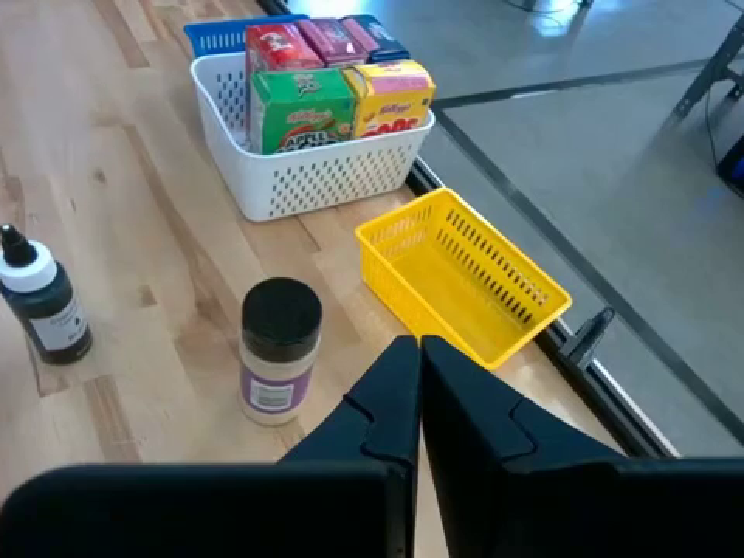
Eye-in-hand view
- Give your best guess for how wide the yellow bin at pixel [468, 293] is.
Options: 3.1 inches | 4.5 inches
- 4.5 inches
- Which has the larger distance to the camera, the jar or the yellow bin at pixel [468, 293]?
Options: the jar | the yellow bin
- the yellow bin
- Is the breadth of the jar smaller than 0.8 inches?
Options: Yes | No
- No
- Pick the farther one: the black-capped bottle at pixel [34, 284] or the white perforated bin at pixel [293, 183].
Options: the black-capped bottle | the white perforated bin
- the white perforated bin
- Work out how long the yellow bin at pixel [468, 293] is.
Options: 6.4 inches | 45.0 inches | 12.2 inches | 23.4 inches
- 6.4 inches
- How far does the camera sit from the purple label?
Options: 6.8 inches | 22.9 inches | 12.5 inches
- 12.5 inches
